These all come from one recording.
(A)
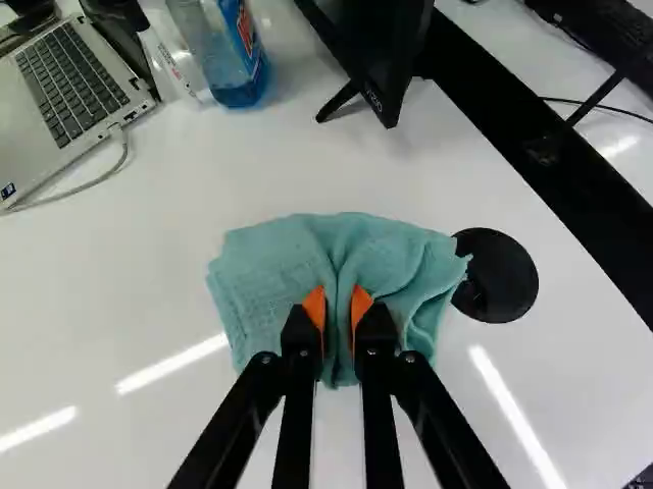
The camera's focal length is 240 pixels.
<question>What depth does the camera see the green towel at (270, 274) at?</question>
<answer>20.4 cm</answer>
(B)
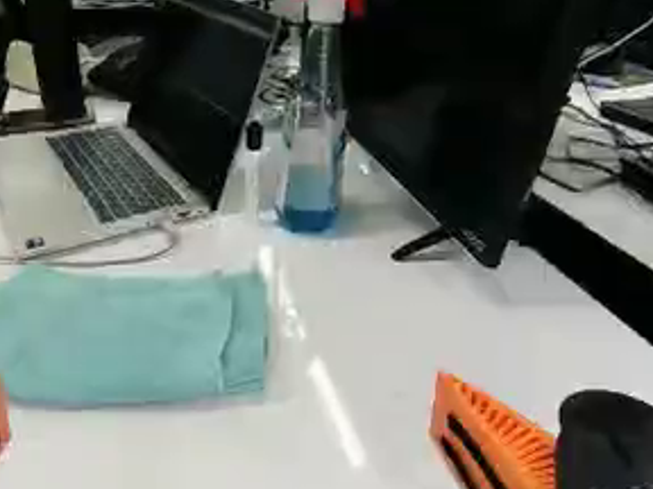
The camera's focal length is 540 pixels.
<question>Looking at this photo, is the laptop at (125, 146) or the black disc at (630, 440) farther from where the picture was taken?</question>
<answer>the laptop</answer>
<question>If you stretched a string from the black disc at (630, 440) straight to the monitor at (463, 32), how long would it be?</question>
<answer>34.6 cm</answer>
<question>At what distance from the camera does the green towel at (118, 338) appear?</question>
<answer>40.0 cm</answer>
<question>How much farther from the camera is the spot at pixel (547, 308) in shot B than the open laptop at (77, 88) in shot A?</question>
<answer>23.2 cm</answer>
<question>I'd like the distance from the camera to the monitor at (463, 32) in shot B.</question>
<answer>51.2 cm</answer>
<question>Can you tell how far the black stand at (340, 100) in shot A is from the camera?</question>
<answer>26.8 cm</answer>
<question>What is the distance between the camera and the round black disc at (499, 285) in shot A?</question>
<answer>21.6 cm</answer>
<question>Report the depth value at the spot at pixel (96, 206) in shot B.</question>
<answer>57.6 cm</answer>
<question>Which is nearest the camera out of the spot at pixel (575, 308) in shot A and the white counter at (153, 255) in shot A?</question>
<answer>the spot at pixel (575, 308) in shot A</answer>
